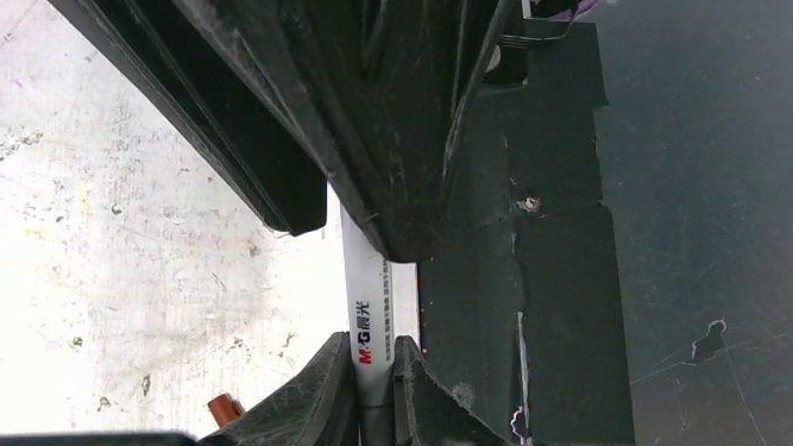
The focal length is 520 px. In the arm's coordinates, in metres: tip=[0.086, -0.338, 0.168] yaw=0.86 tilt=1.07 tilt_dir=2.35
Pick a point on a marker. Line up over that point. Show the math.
Marker: pixel (365, 265)
Spot straight below the gripper: (375, 345)
Gap right in the image ≈ -0.008 m
Gap up in the image ≈ 0.013 m
Image right, in the arm's axes = (cos(yaw), sin(yaw)) = (cos(0.86), sin(0.86)) = (0.652, 0.758)
Image up, in the arm's axes = (-sin(yaw), cos(yaw)) = (-0.758, 0.652)
Move = gap right × image right + gap up × image up = -0.008 × (0.652, 0.758) + 0.013 × (-0.758, 0.652) = (-0.015, 0.002) m
Goal = tip + move = (0.086, -0.338) + (-0.015, 0.002) = (0.071, -0.336) m
Length of the move = √((-0.015)² + 0.002²) = 0.015 m
Lined up already (within 0.02 m)? 0.015 < 0.02, so yes
